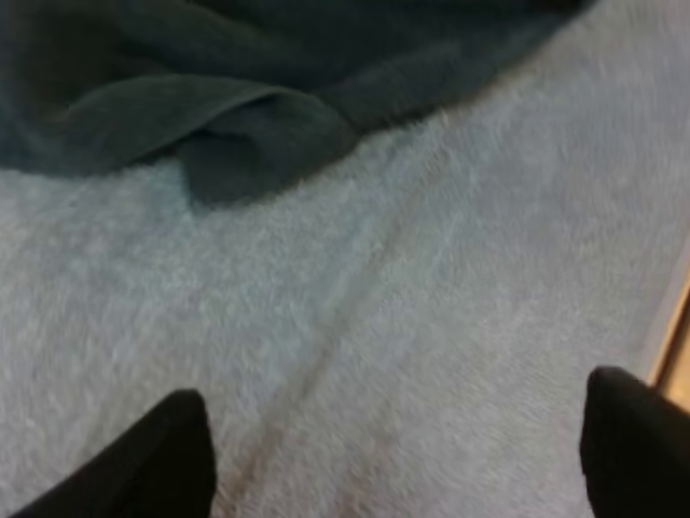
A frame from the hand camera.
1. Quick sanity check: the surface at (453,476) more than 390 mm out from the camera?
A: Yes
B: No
B
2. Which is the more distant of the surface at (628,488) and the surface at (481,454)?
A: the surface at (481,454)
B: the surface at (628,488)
A
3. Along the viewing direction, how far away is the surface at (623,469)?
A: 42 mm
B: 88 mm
B
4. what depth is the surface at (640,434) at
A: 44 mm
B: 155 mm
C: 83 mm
C
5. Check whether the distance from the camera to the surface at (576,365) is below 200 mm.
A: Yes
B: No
B
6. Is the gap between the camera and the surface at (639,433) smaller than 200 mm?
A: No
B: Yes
B
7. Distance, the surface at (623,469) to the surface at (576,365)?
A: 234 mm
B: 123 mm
A
